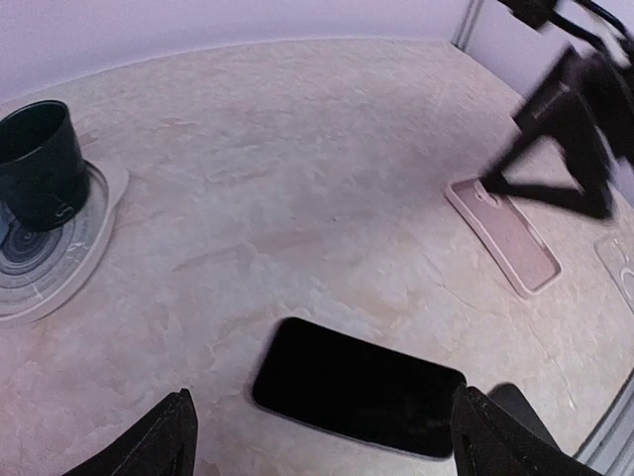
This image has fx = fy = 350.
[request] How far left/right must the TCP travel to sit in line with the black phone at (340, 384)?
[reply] Just about 0.014 metres right.
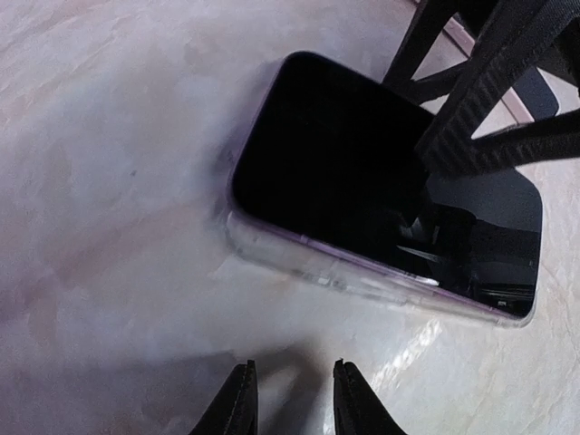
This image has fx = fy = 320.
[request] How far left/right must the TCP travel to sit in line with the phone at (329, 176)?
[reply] Just about 0.011 metres right.
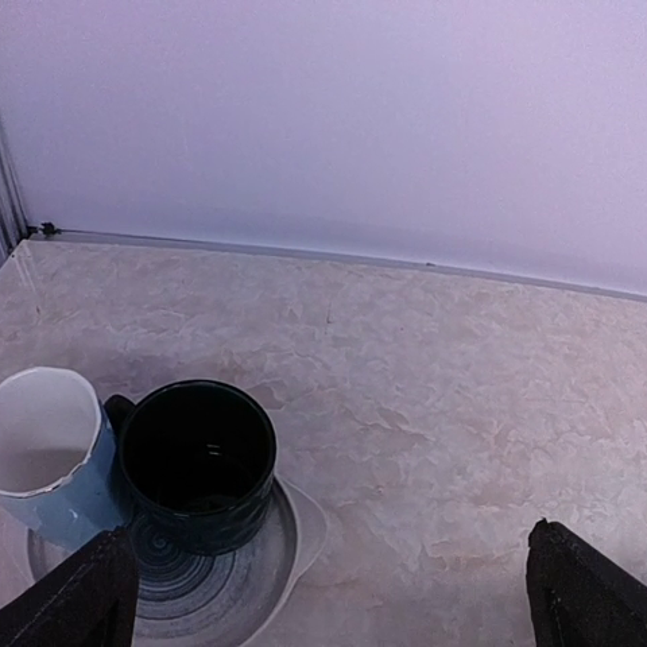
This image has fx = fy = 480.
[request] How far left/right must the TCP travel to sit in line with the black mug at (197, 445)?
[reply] Just about 0.084 metres left.
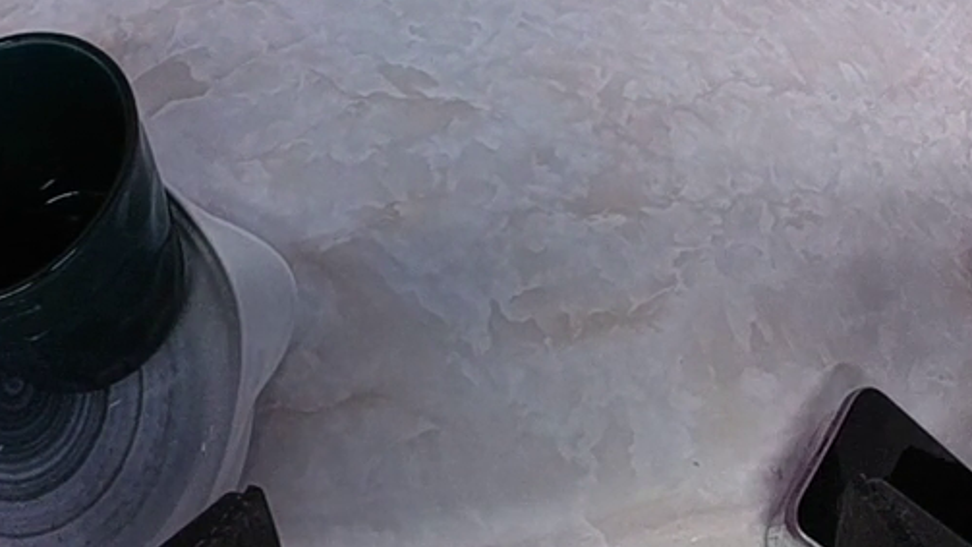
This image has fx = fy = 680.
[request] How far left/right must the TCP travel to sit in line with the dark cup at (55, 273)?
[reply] Just about 0.111 metres left.
